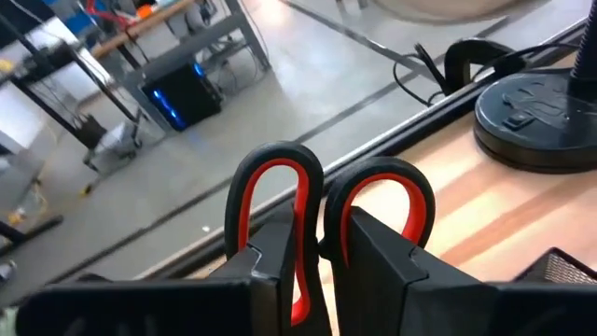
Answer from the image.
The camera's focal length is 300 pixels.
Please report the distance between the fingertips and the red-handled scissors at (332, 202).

~1.4 cm

